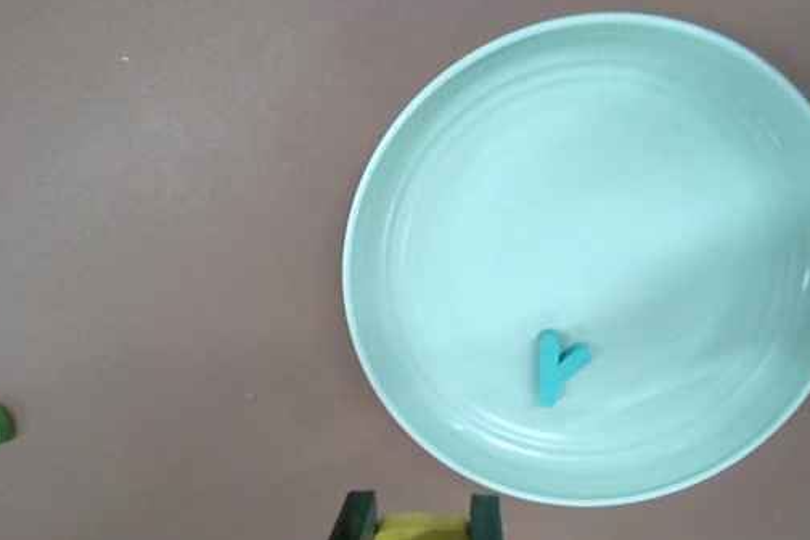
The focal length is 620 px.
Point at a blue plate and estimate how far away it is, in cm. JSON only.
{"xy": [611, 182], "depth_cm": 24.9}
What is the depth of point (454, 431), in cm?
27.5
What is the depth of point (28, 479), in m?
0.317
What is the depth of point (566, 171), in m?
0.248
